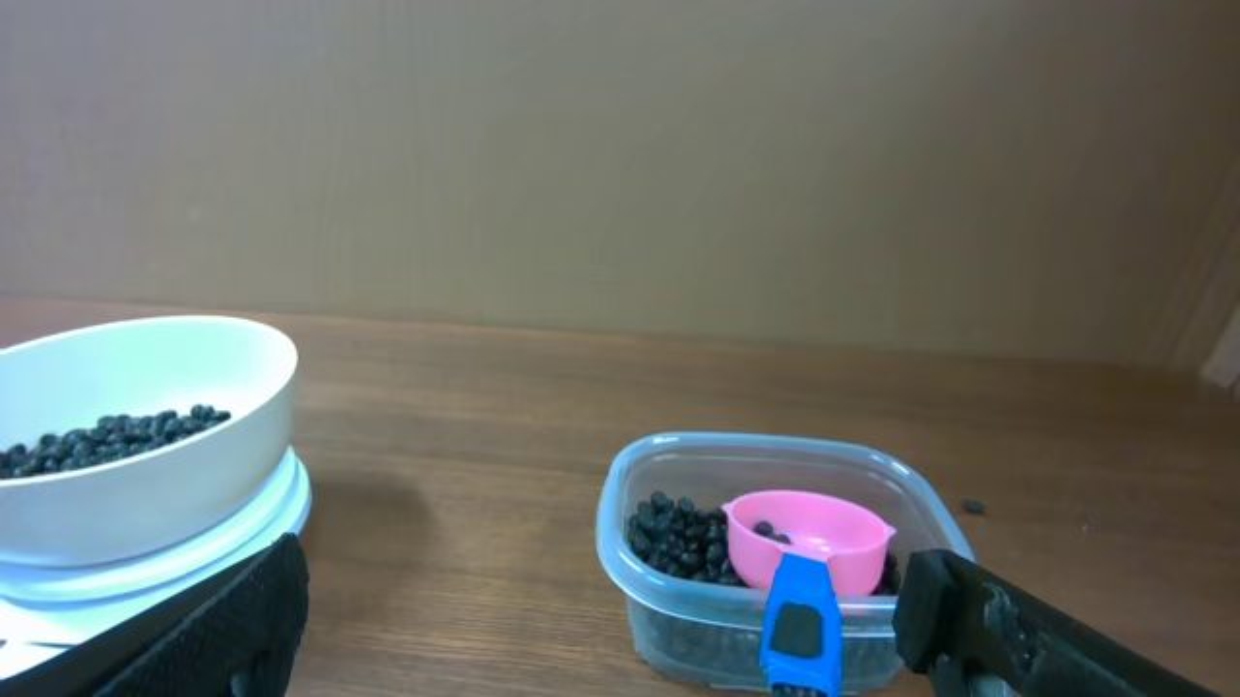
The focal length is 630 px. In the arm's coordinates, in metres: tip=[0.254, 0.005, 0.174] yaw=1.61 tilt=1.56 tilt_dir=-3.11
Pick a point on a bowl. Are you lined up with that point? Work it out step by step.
Bowl: pixel (109, 512)
Where the gripper would land, going straight down: below the picture
Offset right in the picture ≈ -0.206 m
Offset up in the picture ≈ 0.133 m
Picture right, in the arm's axes = (cos(yaw), sin(yaw)) = (cos(1.61), sin(1.61)) = (-0.039, 0.999)
Picture up, in the arm's axes = (-sin(yaw), cos(yaw)) = (-0.999, -0.039)
Move = offset right × picture right + offset up × picture up = -0.206 × (-0.039, 0.999) + 0.133 × (-0.999, -0.039) = (-0.125, -0.211) m
Target = tip + move = (0.254, 0.005) + (-0.125, -0.211) = (0.129, -0.206) m
Length of the move = √((-0.125)² + (-0.211)²) = 0.245 m
Lined up (within 0.02 m)? 0.245 ≥ 0.02, so no
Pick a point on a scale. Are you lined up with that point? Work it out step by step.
Scale: pixel (62, 603)
Where the gripper would land, going straight down: below the picture
Offset right in the picture ≈ -0.241 m
Offset up in the picture ≈ 0.133 m
Picture right, in the arm's axes = (cos(yaw), sin(yaw)) = (cos(1.61), sin(1.61)) = (-0.039, 0.999)
Picture up, in the arm's axes = (-sin(yaw), cos(yaw)) = (-0.999, -0.039)
Move = offset right × picture right + offset up × picture up = -0.241 × (-0.039, 0.999) + 0.133 × (-0.999, -0.039) = (-0.123, -0.246) m
Target = tip + move = (0.254, 0.005) + (-0.123, -0.246) = (0.131, -0.241) m
Length of the move = √((-0.123)² + (-0.246)²) = 0.275 m
Lined up (within 0.02 m)? 0.275 ≥ 0.02, so no
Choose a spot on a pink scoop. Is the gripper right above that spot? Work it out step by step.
Pink scoop: pixel (837, 533)
Where the gripper would land, going straight down: below the picture
Offset right in the picture ≈ 0.120 m
Offset up in the picture ≈ 0.178 m
Picture right, in the arm's axes = (cos(yaw), sin(yaw)) = (cos(1.61), sin(1.61)) = (-0.039, 0.999)
Picture up, in the arm's axes = (-sin(yaw), cos(yaw)) = (-0.999, -0.039)
Move = offset right × picture right + offset up × picture up = 0.120 × (-0.039, 0.999) + 0.178 × (-0.999, -0.039) = (-0.183, 0.113) m
Target = tip + move = (0.254, 0.005) + (-0.183, 0.113) = (0.071, 0.118) m
Length of the move = √((-0.183)² + 0.113²) = 0.215 m
Lined up (within 0.02 m)? 0.215 ≥ 0.02, so no
